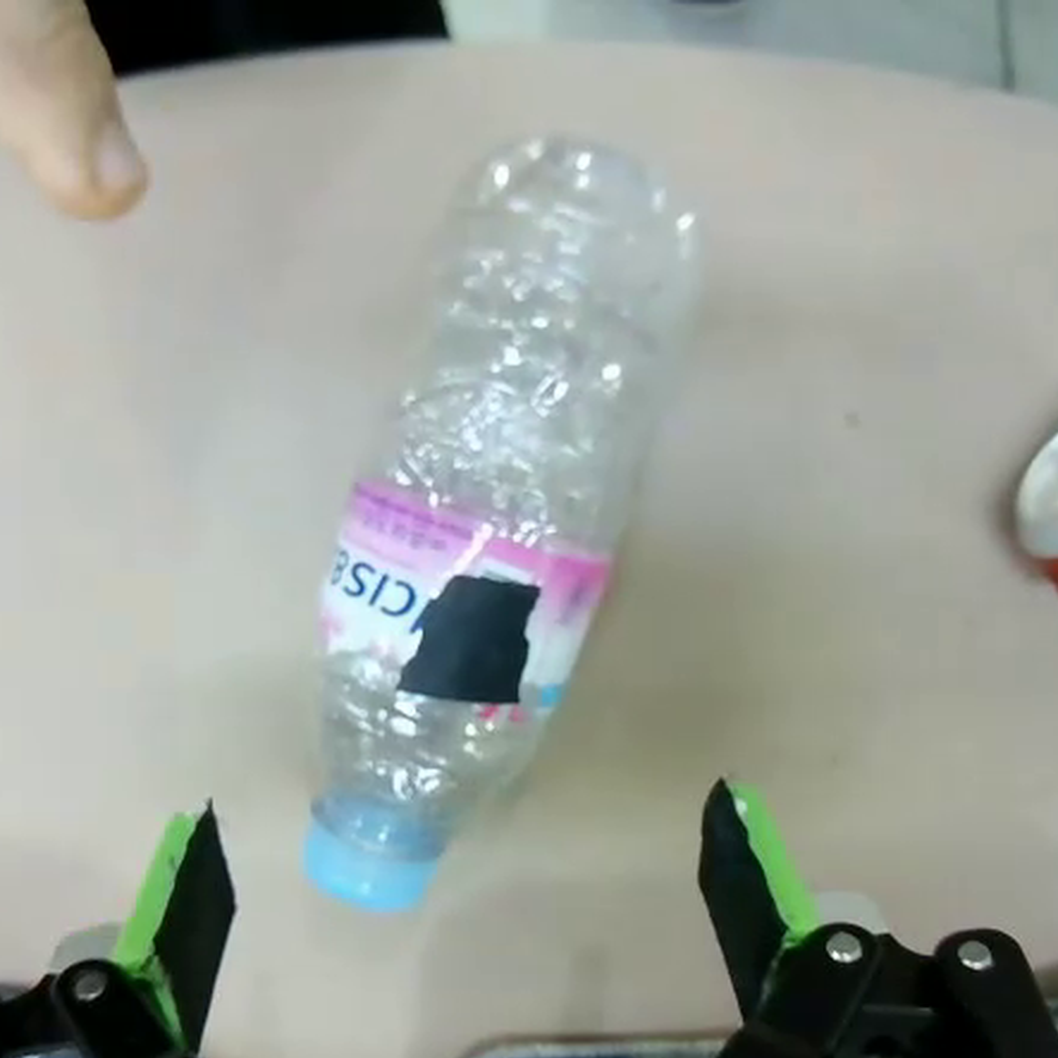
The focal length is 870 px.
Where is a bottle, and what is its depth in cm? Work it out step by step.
Location: (490, 529)
Edges: (353, 482), (611, 571)
Apparent size = sqrt((611 - 353)^2 + (571 - 482)^2) = 273 px
Physical size ≈ 5.4 cm
Distance from the camera = focal length * physical size / apparent size = 870 * 5.4 / 273 = 17.2 cm
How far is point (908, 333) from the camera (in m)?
0.187
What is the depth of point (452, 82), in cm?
19.0
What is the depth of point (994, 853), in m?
0.204
